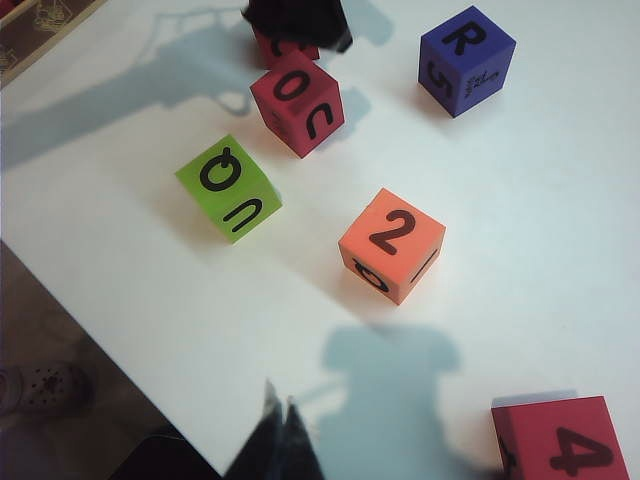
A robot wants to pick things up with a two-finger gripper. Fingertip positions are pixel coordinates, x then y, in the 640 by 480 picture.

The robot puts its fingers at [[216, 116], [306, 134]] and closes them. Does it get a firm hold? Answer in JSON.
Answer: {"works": false, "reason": "finger_hits_object"}

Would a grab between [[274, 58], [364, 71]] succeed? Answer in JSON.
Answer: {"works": false, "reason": "slips"}

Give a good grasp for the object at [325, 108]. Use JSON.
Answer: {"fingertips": [[249, 111], [352, 112]]}

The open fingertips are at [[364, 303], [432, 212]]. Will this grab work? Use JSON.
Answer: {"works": true}

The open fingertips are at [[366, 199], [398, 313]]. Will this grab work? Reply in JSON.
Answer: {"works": true}

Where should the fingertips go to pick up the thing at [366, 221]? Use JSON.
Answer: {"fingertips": [[355, 293], [422, 209]]}

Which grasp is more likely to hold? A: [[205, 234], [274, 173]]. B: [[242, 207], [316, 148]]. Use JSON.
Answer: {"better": "A", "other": "finger_hits_object"}

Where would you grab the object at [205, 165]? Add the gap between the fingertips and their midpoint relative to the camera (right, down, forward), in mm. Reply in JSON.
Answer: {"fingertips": [[194, 221], [270, 166]], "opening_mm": 74, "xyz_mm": [-74, -35, 360]}

